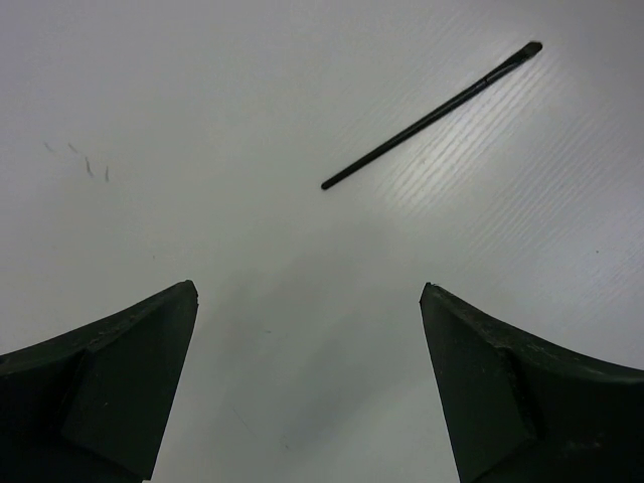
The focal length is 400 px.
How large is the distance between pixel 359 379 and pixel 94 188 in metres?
0.261

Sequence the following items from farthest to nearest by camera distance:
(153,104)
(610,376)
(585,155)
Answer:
1. (153,104)
2. (585,155)
3. (610,376)

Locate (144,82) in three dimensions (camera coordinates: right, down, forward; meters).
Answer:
(-0.142, -0.126, 0.307)

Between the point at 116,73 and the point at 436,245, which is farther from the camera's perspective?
the point at 116,73

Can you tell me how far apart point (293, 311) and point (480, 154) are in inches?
7.02

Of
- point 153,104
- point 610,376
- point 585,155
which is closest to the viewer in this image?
point 610,376

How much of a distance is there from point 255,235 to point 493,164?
7.14 inches

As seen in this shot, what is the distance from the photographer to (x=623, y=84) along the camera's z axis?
0.262 m

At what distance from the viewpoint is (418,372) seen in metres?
0.292

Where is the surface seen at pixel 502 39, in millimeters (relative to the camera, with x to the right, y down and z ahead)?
(122, -140, 271)

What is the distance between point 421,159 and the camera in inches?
11.14

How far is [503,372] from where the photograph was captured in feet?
0.269

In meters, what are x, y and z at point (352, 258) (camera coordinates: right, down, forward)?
(0.020, 0.012, 0.294)

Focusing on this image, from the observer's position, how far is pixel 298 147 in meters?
0.294

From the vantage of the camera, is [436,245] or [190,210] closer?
[436,245]

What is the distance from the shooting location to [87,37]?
0.311 metres

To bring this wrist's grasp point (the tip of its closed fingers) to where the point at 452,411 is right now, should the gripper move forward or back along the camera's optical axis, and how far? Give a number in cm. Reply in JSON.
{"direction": "back", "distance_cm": 3.4}

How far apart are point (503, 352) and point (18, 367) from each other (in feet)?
0.307

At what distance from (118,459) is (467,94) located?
10.99 inches

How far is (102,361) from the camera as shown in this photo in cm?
8.7

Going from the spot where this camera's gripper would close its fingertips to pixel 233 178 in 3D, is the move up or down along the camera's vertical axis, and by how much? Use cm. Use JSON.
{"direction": "up", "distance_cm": 6.7}

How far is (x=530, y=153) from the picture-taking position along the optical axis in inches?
10.73

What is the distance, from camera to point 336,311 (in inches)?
11.72

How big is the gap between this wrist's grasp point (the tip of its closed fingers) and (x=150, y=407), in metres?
0.064

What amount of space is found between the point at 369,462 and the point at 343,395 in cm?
5.6

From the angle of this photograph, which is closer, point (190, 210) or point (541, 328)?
point (541, 328)

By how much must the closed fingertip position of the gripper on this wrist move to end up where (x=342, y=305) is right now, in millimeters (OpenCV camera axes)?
(19, 29, 148)
